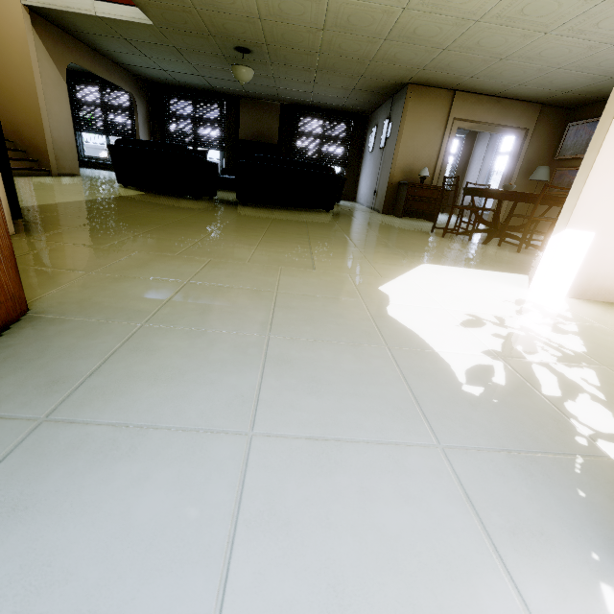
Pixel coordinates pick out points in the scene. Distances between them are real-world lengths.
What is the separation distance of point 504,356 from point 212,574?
4.39 feet

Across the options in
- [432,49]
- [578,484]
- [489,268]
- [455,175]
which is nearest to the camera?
[578,484]

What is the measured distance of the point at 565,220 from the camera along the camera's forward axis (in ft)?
7.18

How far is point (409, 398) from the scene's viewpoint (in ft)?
3.25

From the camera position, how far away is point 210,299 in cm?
153

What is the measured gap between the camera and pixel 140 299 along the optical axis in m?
1.43

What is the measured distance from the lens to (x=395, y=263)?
2.78 meters

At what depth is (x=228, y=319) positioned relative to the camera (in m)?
1.35

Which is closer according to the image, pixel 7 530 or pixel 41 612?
pixel 41 612

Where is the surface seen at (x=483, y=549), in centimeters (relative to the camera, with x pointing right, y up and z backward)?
(34, -46, -59)

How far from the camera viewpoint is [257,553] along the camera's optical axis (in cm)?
54

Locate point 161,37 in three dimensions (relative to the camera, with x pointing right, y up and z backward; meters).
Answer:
(-2.87, 5.32, -6.07)

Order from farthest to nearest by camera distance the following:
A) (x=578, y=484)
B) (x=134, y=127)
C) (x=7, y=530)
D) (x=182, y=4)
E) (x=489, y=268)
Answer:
1. (x=134, y=127)
2. (x=182, y=4)
3. (x=489, y=268)
4. (x=578, y=484)
5. (x=7, y=530)

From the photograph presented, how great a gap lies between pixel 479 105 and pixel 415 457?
868cm

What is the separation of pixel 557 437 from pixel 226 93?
12.1 m

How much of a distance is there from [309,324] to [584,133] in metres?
8.81

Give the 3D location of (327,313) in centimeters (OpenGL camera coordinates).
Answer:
(10, -3, -155)

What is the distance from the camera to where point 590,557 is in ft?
1.96

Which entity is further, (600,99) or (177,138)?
(177,138)

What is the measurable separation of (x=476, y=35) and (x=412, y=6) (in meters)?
1.23

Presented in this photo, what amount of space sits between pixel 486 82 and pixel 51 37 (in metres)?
8.74

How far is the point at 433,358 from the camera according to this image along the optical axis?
1.25m

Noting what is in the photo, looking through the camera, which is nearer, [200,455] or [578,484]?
[200,455]
